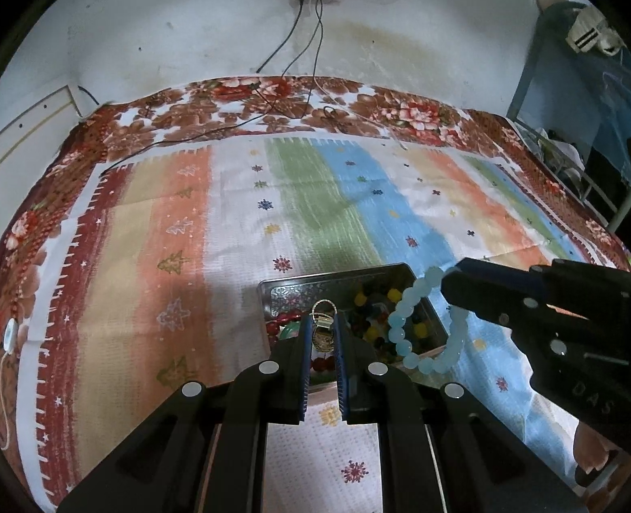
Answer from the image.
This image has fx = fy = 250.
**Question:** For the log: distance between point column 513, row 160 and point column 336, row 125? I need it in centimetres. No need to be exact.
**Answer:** The distance is about 82 cm.

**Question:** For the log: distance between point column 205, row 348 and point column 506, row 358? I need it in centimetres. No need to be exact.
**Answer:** The distance is about 34 cm.

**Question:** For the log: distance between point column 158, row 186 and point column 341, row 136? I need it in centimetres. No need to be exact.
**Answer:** The distance is about 44 cm.

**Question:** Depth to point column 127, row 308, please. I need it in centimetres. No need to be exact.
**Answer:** The camera is 22 cm from point column 127, row 308.

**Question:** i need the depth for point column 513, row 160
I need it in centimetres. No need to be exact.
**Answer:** Roughly 77 cm.

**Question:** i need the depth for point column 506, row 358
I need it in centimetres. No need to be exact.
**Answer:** That's 22 cm.

